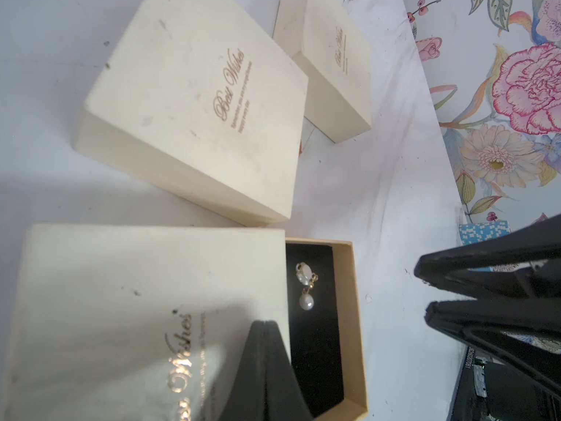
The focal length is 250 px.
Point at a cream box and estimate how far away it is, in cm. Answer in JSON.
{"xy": [192, 113], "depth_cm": 9.7}
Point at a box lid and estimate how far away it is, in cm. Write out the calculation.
Location: (139, 304)
Opposite edges: (12, 323), (287, 323)
Size in pixels = 287 - 12 = 275 px
Real size ~ 8.3 cm
Distance = focal length * real size / size in pixels = 250 * 8.3 / 275 = 7.5 cm
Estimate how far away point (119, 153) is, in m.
0.09
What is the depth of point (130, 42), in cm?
8.6
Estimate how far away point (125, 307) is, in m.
0.07
